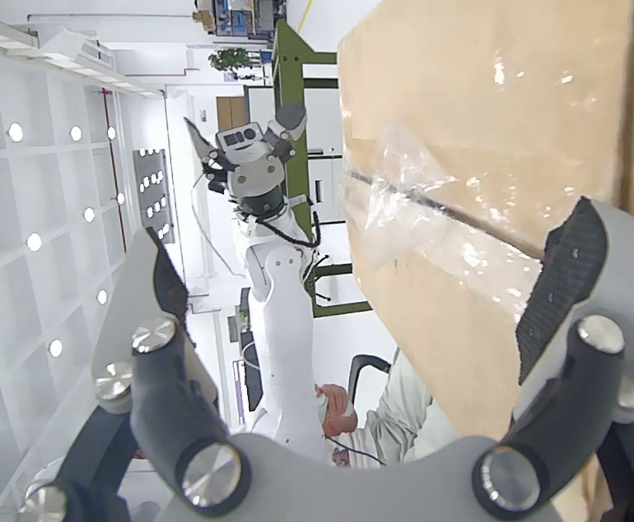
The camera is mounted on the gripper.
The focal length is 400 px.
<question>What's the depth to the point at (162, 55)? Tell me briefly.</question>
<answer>Roughly 242.7 in from the viewpoint.</answer>
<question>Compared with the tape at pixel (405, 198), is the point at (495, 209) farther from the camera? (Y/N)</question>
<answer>N.</answer>
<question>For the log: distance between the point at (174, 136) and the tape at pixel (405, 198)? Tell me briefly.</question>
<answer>Somewhere around 283.2 in.</answer>
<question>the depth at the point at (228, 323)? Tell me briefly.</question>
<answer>I'd say 252.4 in.</answer>
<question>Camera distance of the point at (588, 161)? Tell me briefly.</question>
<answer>Roughly 3.6 in from the viewpoint.</answer>
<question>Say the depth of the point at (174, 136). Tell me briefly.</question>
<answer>262.6 in or so.</answer>
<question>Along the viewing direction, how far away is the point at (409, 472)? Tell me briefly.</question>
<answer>The camera is 2.5 in from the point at (409, 472).</answer>
